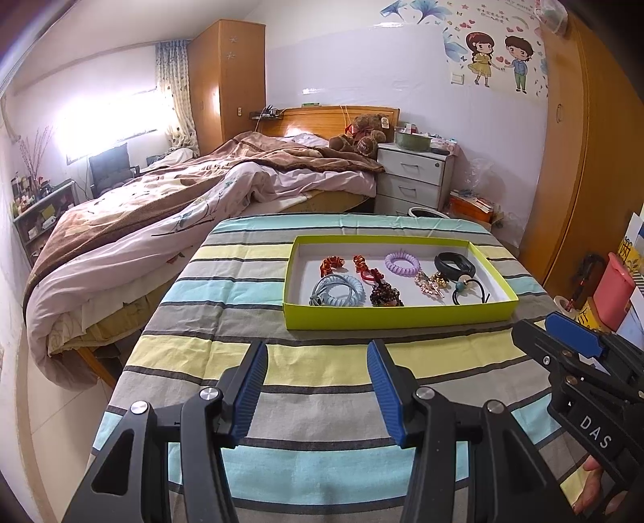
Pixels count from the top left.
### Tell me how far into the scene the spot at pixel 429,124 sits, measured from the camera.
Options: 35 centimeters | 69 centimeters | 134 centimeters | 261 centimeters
134 centimeters

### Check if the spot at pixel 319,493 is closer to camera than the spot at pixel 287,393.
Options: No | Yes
Yes

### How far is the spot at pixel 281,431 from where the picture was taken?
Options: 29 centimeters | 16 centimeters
16 centimeters

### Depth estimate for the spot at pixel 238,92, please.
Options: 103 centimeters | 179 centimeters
179 centimeters

